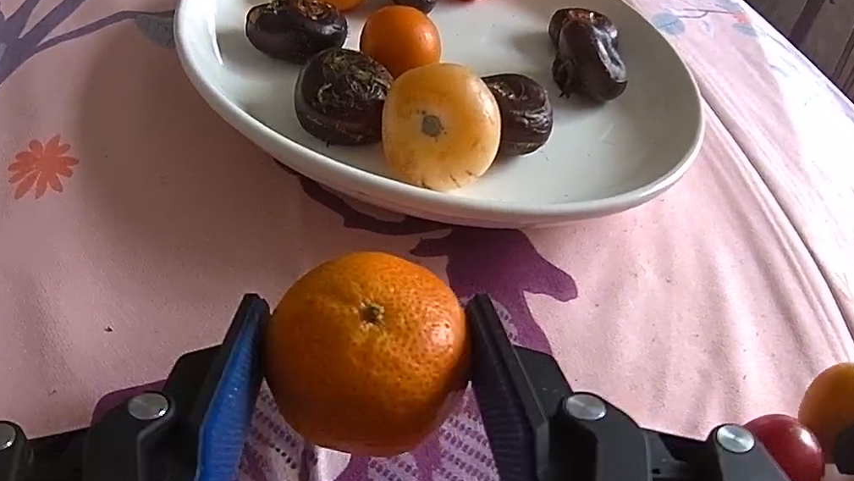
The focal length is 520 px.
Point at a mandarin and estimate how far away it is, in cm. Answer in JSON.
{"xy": [366, 351], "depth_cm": 9.5}
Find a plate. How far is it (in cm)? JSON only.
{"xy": [618, 165], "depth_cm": 20.9}
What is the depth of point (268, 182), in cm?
19.2
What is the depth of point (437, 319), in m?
0.102
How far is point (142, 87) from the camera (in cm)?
22.1
